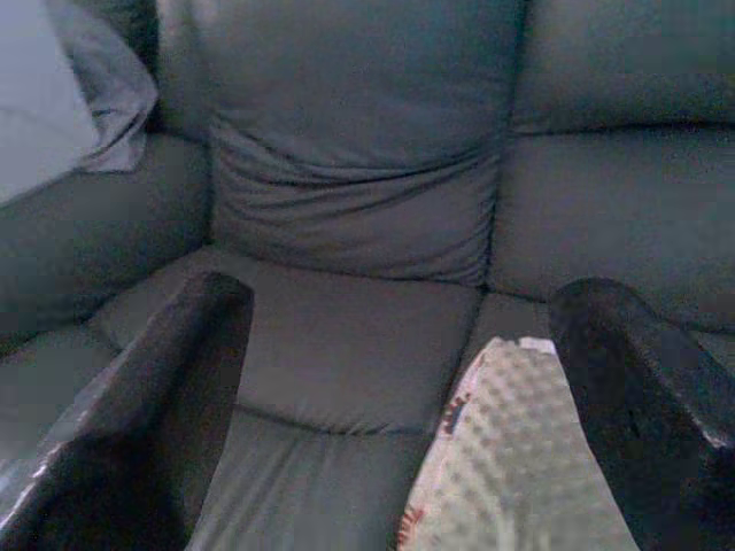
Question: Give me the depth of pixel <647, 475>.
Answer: Roughly 7.0 centimetres.

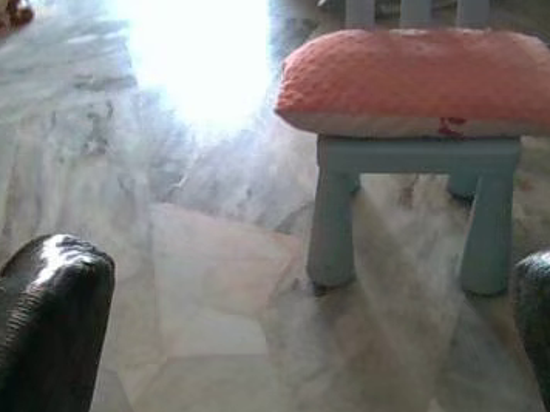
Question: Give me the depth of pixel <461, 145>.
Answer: Roughly 89.2 centimetres.

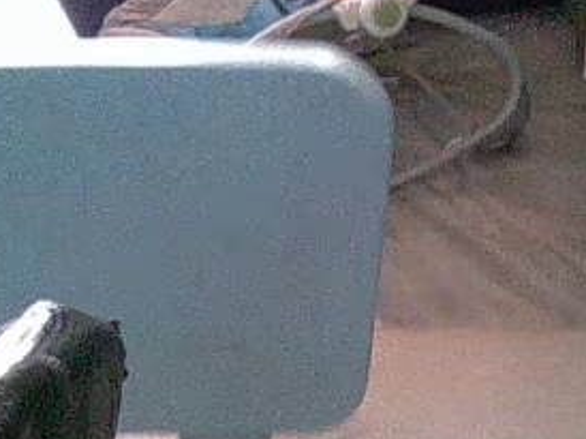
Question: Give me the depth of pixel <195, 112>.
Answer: Roughly 34.9 centimetres.

